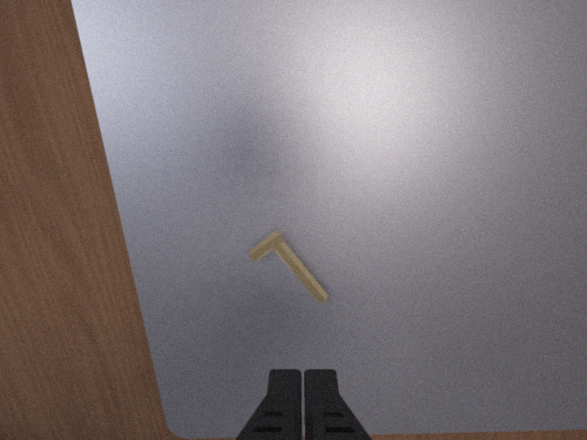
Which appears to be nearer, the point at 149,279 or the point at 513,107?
the point at 513,107

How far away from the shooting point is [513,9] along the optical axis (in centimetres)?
15.5

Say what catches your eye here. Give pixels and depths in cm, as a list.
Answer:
- hex key (290,262): 18.7 cm

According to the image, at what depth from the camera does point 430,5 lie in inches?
6.15

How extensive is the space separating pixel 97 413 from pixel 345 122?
0.239 m

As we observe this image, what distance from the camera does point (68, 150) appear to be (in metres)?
0.182

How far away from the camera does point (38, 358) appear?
221 mm

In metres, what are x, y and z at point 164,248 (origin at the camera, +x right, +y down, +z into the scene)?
(-0.071, 0.016, 0.195)

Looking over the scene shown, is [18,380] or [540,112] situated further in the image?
[18,380]

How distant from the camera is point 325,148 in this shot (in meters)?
0.176

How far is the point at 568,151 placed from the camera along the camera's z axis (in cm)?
17.1

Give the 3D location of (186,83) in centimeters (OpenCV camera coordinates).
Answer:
(-5.1, -6.5, 17.0)

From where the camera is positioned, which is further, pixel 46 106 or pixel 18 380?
pixel 18 380

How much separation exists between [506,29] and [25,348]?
31.4 centimetres

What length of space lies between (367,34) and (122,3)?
0.112 m

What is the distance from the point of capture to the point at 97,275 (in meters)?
0.202

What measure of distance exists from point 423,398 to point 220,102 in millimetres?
207

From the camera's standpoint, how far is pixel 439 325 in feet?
0.660
